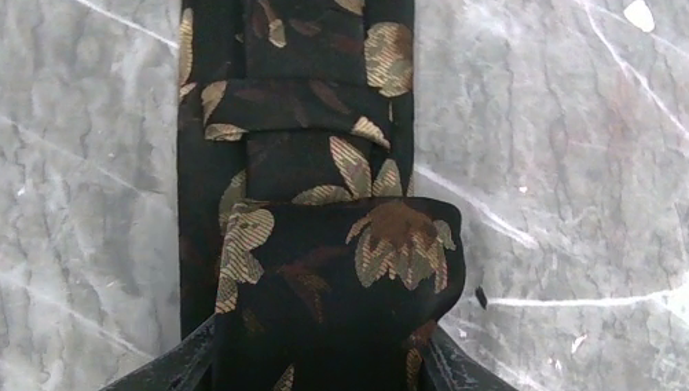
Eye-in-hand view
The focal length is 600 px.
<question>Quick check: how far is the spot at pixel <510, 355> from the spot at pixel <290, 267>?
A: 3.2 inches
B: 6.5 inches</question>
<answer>A</answer>
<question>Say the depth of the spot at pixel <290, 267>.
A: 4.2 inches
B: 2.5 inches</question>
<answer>A</answer>
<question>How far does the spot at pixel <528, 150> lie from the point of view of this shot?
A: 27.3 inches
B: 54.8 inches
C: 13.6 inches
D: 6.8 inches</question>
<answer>D</answer>
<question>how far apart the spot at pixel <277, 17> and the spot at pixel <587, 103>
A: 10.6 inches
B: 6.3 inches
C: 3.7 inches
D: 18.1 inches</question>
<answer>C</answer>
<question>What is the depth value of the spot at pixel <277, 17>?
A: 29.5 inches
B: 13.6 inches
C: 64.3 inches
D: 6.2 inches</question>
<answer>D</answer>
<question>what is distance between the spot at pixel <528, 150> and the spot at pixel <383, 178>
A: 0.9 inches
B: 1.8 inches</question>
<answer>B</answer>
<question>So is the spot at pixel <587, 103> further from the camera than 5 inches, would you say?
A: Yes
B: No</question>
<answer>A</answer>
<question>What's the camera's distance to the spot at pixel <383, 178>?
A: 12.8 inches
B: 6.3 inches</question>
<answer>B</answer>
